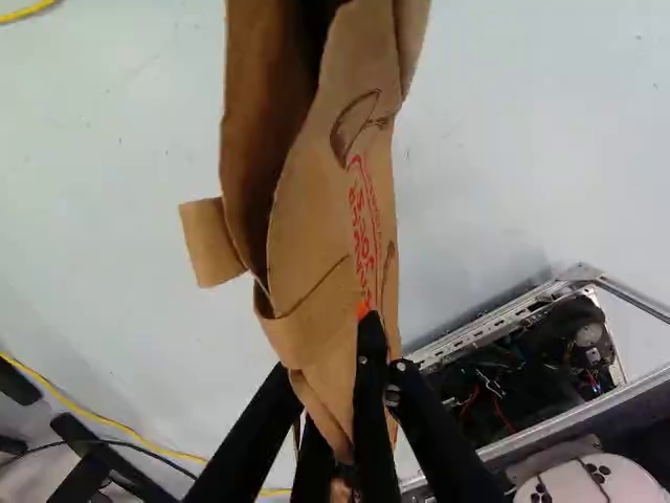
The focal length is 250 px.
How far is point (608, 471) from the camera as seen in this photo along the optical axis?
272mm

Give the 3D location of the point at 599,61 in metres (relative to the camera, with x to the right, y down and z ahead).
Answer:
(0.466, -0.370, 0.436)

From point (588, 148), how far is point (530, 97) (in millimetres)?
167

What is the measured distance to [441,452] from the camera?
0.291ft

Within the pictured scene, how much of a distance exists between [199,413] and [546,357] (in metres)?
0.970

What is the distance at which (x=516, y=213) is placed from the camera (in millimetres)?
545

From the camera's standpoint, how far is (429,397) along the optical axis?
0.109 meters

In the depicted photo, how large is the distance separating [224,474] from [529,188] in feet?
2.154

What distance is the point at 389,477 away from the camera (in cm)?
8.2

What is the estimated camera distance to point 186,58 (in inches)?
17.66

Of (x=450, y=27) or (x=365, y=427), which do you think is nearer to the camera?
(x=365, y=427)

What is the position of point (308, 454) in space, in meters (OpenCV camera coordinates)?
(-0.013, 0.068, 0.088)

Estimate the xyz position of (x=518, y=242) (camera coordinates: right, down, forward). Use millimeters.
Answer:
(394, -45, 570)

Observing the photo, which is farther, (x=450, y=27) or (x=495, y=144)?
(x=495, y=144)

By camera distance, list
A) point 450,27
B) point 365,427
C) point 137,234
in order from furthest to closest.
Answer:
point 137,234 > point 450,27 > point 365,427

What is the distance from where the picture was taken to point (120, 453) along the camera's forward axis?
34.49 inches

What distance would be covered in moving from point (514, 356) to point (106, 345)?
1.065 m

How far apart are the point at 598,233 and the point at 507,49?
441 mm

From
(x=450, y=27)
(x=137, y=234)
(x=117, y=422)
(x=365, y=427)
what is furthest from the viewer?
(x=117, y=422)

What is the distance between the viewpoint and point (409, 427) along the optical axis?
0.110 m

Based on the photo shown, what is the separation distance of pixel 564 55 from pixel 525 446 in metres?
0.659

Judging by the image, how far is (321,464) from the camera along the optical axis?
8.6 cm

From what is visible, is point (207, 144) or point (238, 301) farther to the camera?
point (238, 301)
